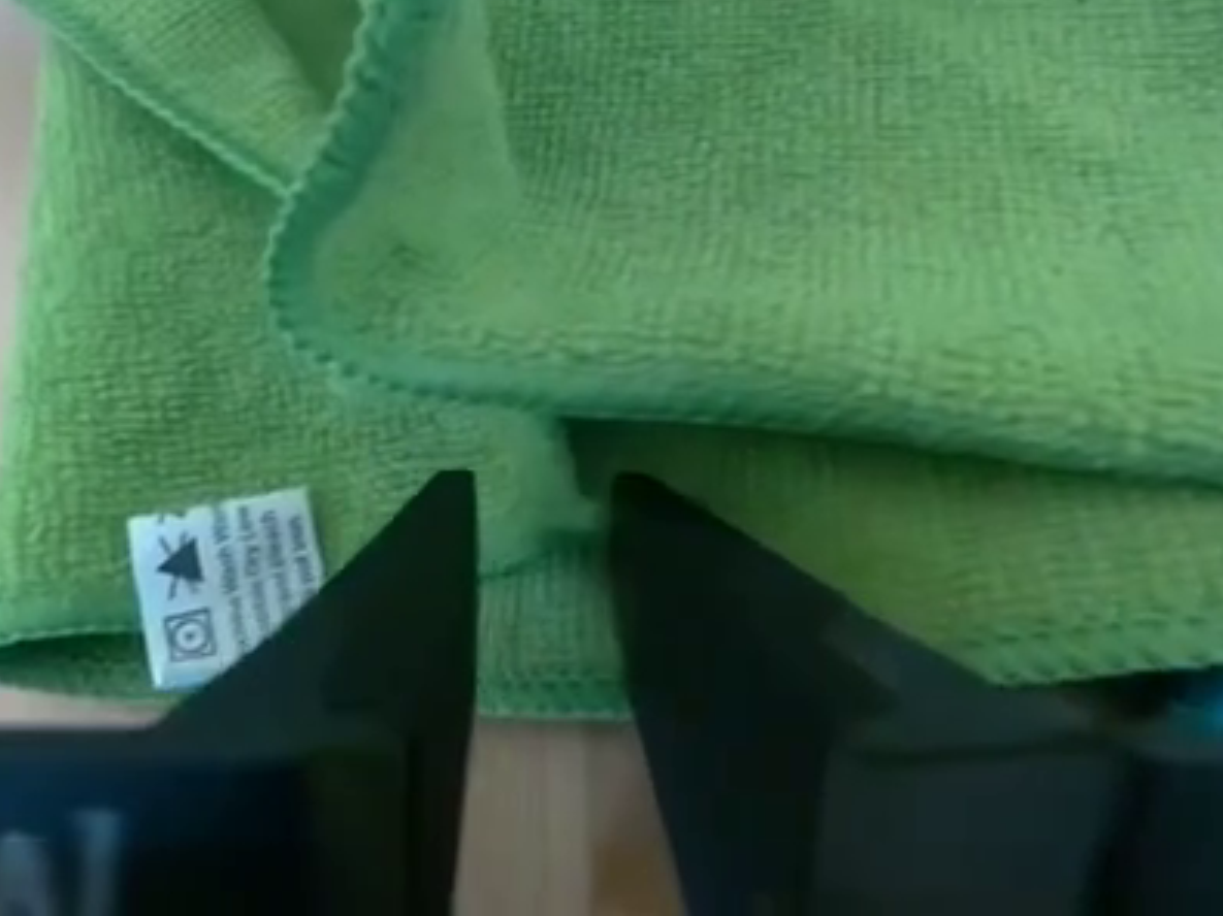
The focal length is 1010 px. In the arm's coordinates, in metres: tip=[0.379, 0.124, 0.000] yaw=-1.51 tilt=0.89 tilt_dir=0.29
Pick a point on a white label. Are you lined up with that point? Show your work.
White label: at (230, 586)
Going straight down, the gripper lands at: (563, 531)
Error right in the picture ~ -0.036 m
Error up in the picture ~ -0.004 m
Picture right, in the arm's axes = (cos(yaw), sin(yaw)) = (cos(-1.51), sin(-1.51)) = (0.061, -0.998)
Picture up, in the arm's axes = (-sin(yaw), cos(yaw)) = (0.998, 0.061)
Move = error right * picture right + error up * picture up = -0.036 * (0.061, -0.998) + (-0.004) * (0.998, 0.061) = (-0.006, 0.036) m
Goal = tip + move = (0.379, 0.124) + (-0.006, 0.036) = (0.373, 0.160) m
Distance to move = sqrt((-0.006)**2 + 0.036**2) = 0.036 m
Lined up (within 0.02 m)? 0.036 >= 0.02, so no
